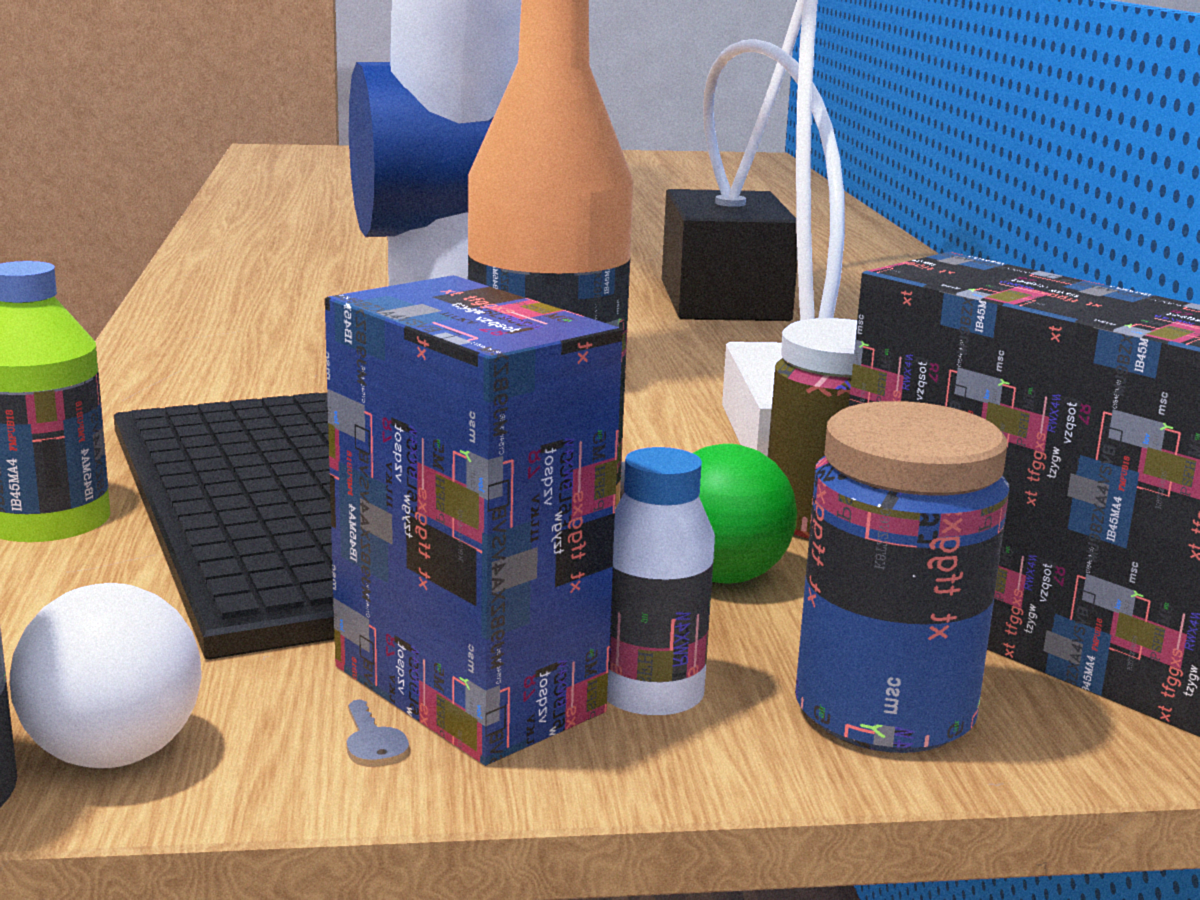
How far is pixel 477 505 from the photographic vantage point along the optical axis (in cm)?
52.5

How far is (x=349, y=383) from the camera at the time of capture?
0.570 m

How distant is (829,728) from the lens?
1.901 feet

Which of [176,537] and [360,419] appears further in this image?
[176,537]

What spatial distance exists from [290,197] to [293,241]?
8.57 inches

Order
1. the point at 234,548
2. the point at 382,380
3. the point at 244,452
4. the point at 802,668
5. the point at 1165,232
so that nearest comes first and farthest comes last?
the point at 382,380 → the point at 802,668 → the point at 234,548 → the point at 244,452 → the point at 1165,232

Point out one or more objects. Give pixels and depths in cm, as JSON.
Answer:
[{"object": "key", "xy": [374, 739], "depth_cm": 56.7}, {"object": "bottle", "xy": [660, 585], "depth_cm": 57.7}]

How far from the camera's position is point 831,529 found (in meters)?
0.558

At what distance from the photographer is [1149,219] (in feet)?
3.371

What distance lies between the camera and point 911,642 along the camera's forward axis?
1.817 ft

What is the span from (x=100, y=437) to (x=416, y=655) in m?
0.262

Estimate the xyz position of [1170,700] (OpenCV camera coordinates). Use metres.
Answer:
(0.230, 0.101, 0.601)

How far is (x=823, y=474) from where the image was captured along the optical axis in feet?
1.853

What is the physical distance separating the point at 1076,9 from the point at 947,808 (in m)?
0.792

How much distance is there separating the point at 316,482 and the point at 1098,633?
39.7 centimetres

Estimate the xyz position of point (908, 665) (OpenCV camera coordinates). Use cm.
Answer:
(11.6, 8.1, 55.7)

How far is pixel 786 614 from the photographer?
0.687 meters

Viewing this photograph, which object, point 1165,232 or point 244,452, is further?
point 1165,232
